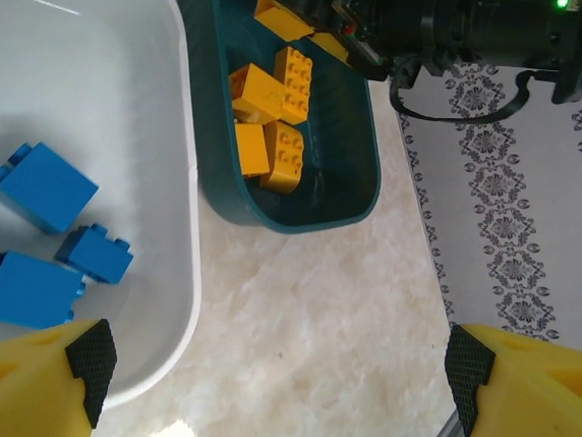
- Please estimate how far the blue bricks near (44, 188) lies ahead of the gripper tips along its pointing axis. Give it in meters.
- 0.118 m
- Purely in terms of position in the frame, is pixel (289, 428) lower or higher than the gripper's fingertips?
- lower
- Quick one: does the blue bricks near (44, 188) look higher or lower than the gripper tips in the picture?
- higher
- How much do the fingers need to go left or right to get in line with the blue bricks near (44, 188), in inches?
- left: 4.9 in
